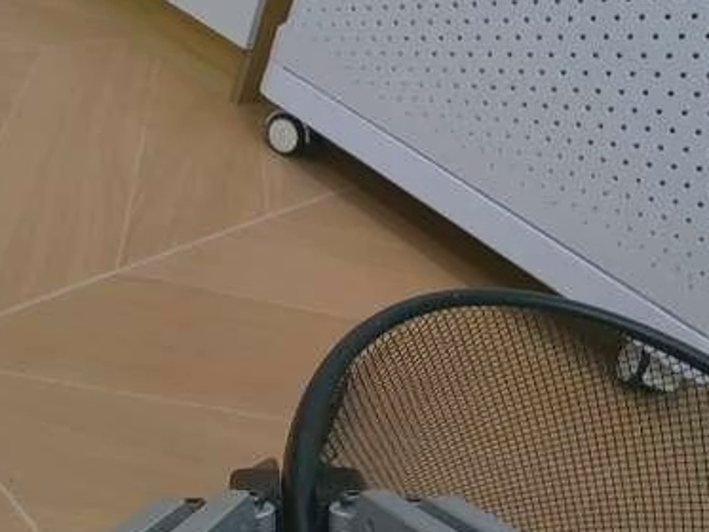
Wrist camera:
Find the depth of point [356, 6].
78.6 cm
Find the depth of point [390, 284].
76.6 cm
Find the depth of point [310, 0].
81.7 cm
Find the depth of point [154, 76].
95.7 cm
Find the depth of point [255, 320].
64.4 cm
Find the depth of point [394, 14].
76.5 cm
